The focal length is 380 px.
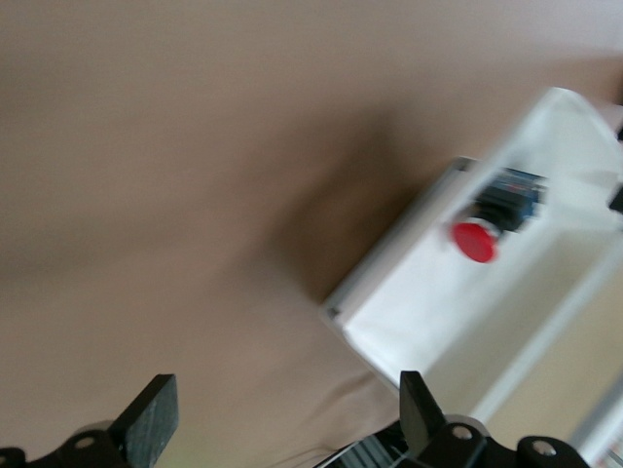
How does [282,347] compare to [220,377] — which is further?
[282,347]

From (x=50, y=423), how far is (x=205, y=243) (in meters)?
0.225

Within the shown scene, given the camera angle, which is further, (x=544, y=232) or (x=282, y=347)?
(x=282, y=347)

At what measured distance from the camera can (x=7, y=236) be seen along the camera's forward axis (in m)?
0.263

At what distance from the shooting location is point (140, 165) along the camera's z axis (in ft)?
0.954

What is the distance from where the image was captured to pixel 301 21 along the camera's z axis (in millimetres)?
307

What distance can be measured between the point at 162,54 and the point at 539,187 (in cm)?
30.3

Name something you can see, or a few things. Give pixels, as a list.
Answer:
- drawer (419, 293)

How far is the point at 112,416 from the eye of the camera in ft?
1.285

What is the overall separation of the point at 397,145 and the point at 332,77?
12.7 cm

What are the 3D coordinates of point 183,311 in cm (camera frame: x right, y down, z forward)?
(-13.2, 7.4, 37.9)

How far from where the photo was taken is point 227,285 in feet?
1.294

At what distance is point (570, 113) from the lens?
32.2cm

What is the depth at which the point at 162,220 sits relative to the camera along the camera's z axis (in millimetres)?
321

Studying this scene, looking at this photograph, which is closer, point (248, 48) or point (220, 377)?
point (248, 48)

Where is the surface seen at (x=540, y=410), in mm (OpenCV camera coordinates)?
(213, 162, 352)

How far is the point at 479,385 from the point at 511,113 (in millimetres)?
382

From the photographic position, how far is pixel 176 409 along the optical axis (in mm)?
151
